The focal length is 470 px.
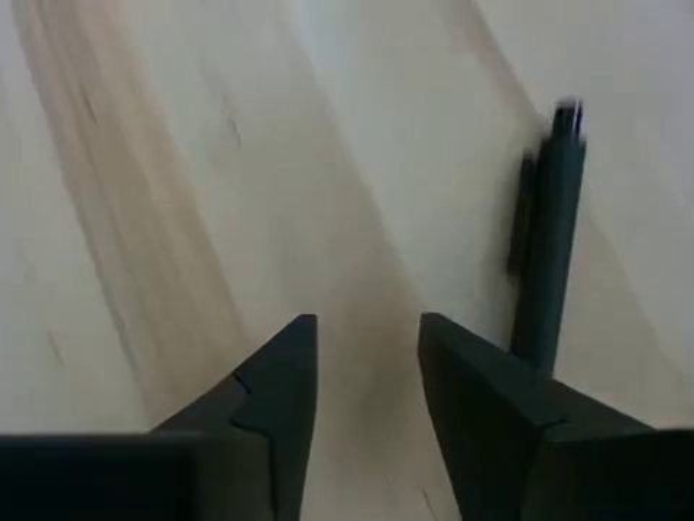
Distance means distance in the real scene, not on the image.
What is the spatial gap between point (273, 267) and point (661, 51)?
0.11m

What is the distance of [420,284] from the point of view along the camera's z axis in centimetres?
11.5

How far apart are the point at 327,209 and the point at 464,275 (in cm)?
3.8

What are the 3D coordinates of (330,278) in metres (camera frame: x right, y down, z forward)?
(-0.004, 0.004, 0.118)

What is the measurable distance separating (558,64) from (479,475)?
0.10m

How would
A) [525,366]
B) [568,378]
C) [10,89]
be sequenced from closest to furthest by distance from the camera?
1. [525,366]
2. [568,378]
3. [10,89]

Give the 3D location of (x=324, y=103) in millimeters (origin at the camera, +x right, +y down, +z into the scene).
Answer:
(-6, -42, 125)

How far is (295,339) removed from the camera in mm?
89

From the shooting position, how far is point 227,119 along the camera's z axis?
127 millimetres

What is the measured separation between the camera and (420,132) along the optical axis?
0.12 metres

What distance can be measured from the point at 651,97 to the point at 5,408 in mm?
184

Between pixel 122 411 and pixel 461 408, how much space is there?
0.09 m

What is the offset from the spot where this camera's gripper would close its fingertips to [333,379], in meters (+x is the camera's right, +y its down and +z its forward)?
(-0.011, 0.011, 0.004)

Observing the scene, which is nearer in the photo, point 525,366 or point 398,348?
point 525,366

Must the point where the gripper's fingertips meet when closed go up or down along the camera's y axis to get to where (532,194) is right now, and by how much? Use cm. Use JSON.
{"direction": "up", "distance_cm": 3.4}

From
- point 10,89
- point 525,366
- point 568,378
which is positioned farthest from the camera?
point 10,89

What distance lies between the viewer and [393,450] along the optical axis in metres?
0.11

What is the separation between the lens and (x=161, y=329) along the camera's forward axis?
121 millimetres

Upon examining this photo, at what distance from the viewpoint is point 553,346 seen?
10.8 centimetres

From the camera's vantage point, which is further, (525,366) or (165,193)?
(165,193)

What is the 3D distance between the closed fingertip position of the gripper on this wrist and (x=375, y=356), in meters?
0.006

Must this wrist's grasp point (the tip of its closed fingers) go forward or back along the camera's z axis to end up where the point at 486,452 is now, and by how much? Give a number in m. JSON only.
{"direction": "back", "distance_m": 0.037}

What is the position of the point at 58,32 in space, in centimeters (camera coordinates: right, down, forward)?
(-8.8, -6.9, 13.9)

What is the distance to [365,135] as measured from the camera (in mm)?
122

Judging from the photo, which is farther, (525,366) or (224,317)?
(224,317)

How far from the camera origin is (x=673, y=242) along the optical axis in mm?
111

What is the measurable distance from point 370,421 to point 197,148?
85 millimetres
